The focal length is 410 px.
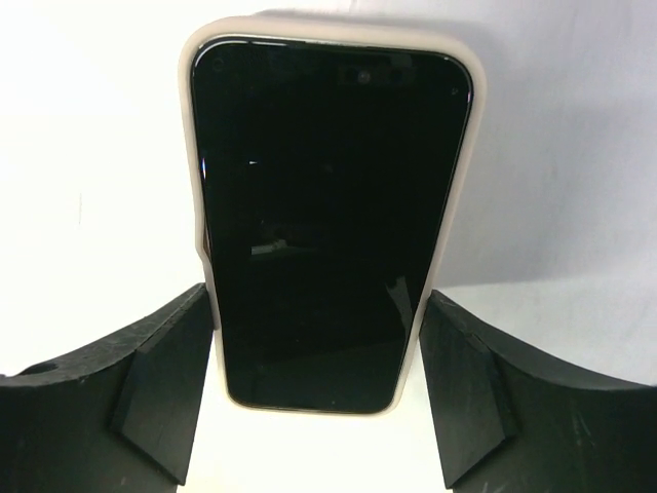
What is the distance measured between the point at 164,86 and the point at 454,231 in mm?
105

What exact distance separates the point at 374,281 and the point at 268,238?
36 millimetres

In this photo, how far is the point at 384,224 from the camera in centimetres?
11.7

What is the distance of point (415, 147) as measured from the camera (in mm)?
105

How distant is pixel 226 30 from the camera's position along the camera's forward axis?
93 mm

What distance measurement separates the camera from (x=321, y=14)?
0.108 meters

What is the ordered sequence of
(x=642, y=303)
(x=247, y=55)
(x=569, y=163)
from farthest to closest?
(x=642, y=303), (x=569, y=163), (x=247, y=55)

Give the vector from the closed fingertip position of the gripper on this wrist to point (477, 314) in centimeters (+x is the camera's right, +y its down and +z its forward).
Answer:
(6.3, 0.9, 1.1)

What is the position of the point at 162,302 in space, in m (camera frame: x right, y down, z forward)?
(-0.071, 0.025, 0.175)

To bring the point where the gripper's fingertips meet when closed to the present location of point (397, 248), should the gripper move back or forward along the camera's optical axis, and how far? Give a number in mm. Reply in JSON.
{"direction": "back", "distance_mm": 28}

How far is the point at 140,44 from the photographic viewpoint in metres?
0.117

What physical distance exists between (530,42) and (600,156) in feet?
0.138

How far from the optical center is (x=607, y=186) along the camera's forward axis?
126mm

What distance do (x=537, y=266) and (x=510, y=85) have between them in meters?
0.066

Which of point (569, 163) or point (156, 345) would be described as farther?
point (569, 163)

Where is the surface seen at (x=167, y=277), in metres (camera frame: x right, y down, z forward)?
(-0.065, 0.014, 0.166)

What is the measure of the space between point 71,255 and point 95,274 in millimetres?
12

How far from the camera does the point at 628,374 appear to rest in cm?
17.0

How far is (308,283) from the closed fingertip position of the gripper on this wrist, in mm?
22

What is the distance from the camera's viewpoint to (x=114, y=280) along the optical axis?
171 mm

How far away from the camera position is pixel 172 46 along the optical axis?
0.382 ft

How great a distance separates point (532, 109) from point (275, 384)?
0.129 m

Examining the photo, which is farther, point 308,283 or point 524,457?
point 308,283

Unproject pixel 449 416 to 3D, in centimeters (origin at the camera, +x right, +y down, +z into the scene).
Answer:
(3.4, 4.7, 11.0)

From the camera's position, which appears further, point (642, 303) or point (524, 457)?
point (642, 303)

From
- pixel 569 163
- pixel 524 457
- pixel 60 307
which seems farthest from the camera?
pixel 60 307

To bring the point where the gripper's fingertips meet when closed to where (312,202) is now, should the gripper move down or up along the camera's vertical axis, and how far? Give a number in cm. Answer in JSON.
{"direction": "up", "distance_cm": 3.1}
